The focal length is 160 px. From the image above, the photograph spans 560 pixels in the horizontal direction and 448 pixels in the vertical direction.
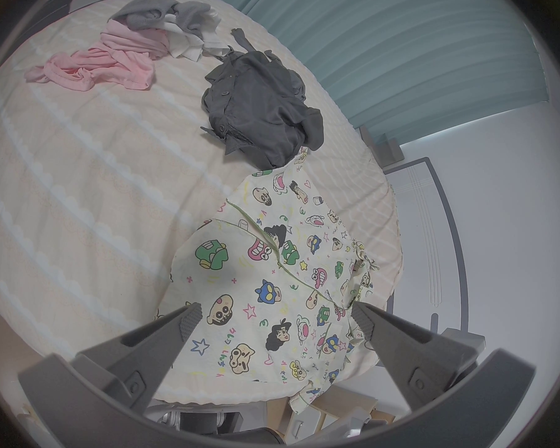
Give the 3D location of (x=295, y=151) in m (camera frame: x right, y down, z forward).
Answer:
(0.034, -0.155, 0.326)

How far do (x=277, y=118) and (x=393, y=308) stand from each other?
104.3cm

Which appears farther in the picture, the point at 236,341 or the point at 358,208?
the point at 358,208

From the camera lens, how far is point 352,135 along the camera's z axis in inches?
35.78

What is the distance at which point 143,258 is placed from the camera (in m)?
0.151

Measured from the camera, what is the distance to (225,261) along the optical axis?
22.1cm

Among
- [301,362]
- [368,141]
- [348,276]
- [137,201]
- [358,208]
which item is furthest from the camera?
[368,141]

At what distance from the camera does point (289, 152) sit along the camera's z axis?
0.299 m

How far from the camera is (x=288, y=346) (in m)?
0.256

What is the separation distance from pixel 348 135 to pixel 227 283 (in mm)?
989

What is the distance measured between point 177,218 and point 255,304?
0.571 feet

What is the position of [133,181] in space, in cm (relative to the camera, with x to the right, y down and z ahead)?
(-18.6, -5.5, 15.6)

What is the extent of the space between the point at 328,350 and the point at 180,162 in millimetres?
494

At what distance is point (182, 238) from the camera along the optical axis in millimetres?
188

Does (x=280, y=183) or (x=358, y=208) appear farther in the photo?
(x=358, y=208)

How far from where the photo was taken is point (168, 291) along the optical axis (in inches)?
6.34

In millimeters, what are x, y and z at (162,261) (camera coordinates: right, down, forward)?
(-143, 45, 166)

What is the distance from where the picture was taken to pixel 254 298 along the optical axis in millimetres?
239

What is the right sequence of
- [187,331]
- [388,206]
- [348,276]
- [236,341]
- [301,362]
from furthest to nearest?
1. [388,206]
2. [348,276]
3. [301,362]
4. [236,341]
5. [187,331]

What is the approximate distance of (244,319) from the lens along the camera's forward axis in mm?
218

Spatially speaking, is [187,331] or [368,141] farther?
[368,141]

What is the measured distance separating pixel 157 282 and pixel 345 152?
0.825 metres

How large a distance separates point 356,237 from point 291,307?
37.4 centimetres
